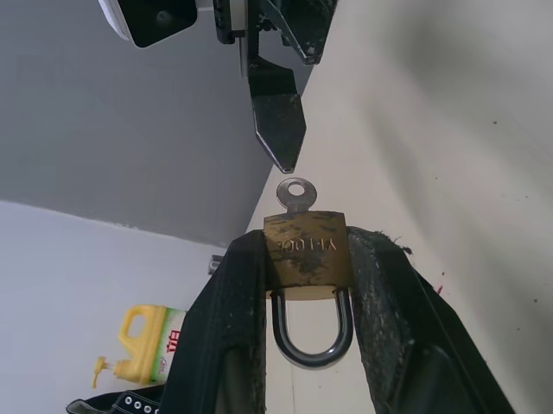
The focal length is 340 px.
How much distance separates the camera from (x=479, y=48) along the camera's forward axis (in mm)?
189

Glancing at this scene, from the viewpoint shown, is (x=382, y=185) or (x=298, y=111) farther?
(x=382, y=185)

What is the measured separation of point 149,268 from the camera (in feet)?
2.701

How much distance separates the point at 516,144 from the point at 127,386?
675mm

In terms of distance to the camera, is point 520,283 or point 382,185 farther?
point 382,185

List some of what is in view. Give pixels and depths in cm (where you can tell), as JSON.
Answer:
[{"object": "table", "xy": [450, 130], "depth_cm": 19.7}, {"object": "thin silver shackle", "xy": [313, 335]}, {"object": "key", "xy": [296, 195]}, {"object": "padlock", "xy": [308, 255], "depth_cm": 8.9}]

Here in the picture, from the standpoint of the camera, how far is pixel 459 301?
164 millimetres

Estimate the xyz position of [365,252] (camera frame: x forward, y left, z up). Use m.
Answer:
(0.080, -0.021, -0.010)

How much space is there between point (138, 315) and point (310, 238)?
637mm

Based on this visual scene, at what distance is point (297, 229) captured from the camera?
0.094 meters

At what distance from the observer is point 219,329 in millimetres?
61

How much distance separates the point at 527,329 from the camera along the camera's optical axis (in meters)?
0.131

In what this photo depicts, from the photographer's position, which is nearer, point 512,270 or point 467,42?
point 512,270

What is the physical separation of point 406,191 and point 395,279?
0.566ft

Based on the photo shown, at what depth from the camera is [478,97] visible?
0.596 feet

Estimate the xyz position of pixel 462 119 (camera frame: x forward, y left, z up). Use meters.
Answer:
(0.189, -0.104, 0.050)

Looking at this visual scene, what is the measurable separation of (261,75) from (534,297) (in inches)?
5.81

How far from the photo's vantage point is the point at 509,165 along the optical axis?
15.4cm
